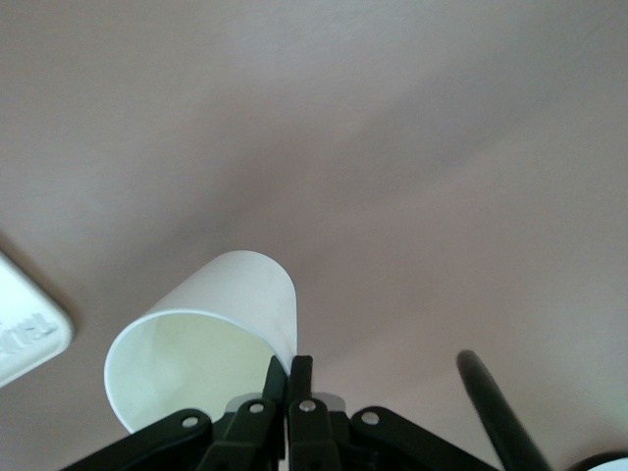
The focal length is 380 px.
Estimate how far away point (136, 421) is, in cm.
15.4
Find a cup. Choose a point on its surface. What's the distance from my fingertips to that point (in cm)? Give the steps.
Where the fingertips would meet: at (291, 375), depth ≈ 16.4 cm
Cup: at (199, 350), depth ≈ 19.7 cm
Ahead = object depth - fingertip depth = 19.7 - 16.4 = 3.3 cm
Right of the fingertips ≈ -5.0 cm
Down from the fingertips ≈ 0.0 cm
Distance = sqrt(ahead^2 + right^2 + down^2) = sqrt(3.3^2 + (-5.0)^2 + 0.0^2) = 6.0 cm
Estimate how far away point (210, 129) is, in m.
0.303
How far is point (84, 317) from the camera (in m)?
0.367
